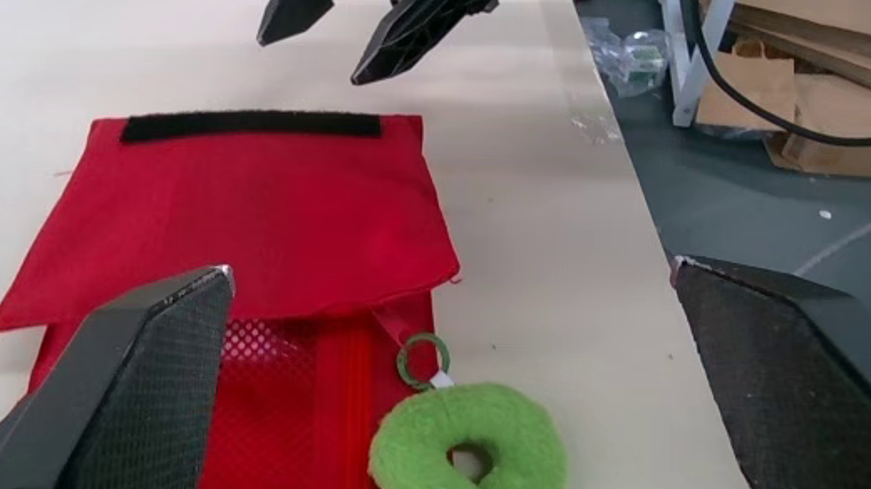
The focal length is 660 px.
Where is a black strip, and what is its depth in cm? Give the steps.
Pixel: (159, 126)
Endpoints: (124, 128), (378, 121)
Span in the image = sqrt((378 - 124)**2 + (128 - 121)**2) = 254 px
True span ~ 13.1 cm
Depth = focal length * true span / span in the image = 660 * 13.1 / 254 = 34.0 cm
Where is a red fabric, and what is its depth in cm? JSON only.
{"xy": [327, 223], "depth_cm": 29.5}
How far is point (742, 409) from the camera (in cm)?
8.4
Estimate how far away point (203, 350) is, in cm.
9.0
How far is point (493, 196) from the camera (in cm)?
35.6
